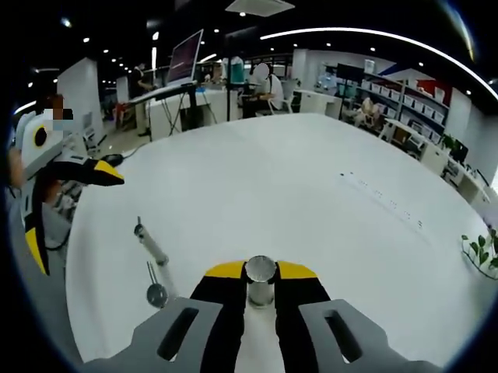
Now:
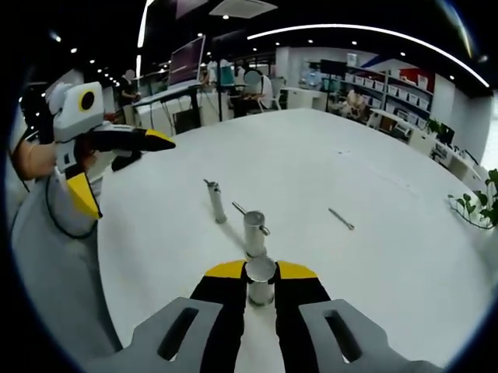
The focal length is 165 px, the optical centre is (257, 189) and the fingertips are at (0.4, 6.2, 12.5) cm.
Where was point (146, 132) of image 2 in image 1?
[96, 165]
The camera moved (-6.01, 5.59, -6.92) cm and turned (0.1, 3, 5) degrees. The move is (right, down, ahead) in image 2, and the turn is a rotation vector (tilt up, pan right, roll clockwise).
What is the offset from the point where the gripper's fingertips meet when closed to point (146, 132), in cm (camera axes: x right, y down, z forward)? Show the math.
Same point in image 1: (96, 165)
Lens distortion: too large to triangulate
Estimated depth: about 17.5 cm
Right of the camera: about -14.8 cm
Down from the camera: about -7.7 cm
Offset = (right, down, depth) - fingertips = (-14.8, -7.7, 17.5) - (0.4, 6.2, 12.5) = (-15.2, -13.9, 5.0) cm
Between the fingers? no
